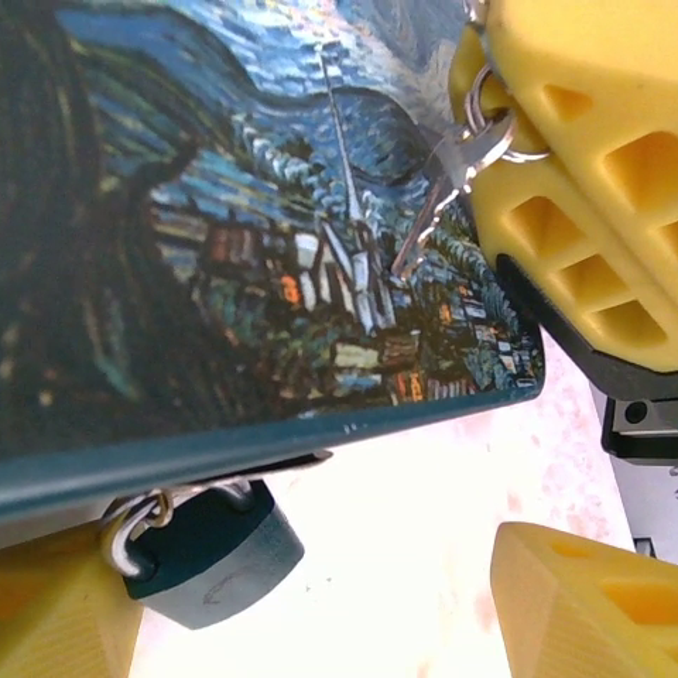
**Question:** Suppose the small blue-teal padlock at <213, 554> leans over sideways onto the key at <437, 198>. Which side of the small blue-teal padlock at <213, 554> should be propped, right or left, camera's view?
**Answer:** right

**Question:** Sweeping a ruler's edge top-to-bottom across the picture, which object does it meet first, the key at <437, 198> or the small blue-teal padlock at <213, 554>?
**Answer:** the key

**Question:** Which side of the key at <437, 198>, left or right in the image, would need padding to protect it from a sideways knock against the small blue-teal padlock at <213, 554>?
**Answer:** left

